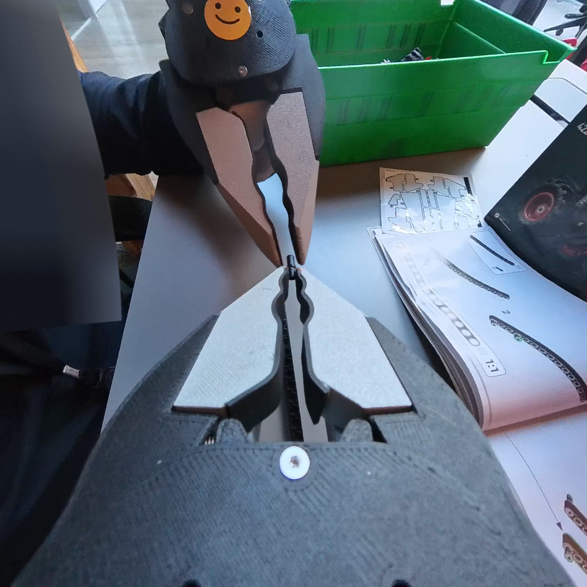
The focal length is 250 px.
**Question:** Which one's nearer, the long black lego beam at column 292, row 381 or the sticker sheet at column 429, row 200?
**Answer:** The long black lego beam

**Question:** How distant is the orange smiley sticker at column 227, row 19 from the sticker sheet at column 429, row 200?
**Answer:** 0.247 metres

**Question:** Say how much deeper the tabletop at column 197, row 254 sits than the orange smiley sticker at column 227, row 19.
**Answer:** 0.103 metres

**Question:** Find the depth of the green plastic bin at column 429, row 95.
**Answer:** 0.255 metres

**Question:** does the camera sit more than 7 metres from the spot at pixel column 132, row 12
**Answer:** No

**Question:** Would you say the spot at pixel column 209, row 212 is behind the spot at pixel column 264, row 371, depth-wise, from the camera's view?
**Answer:** Yes

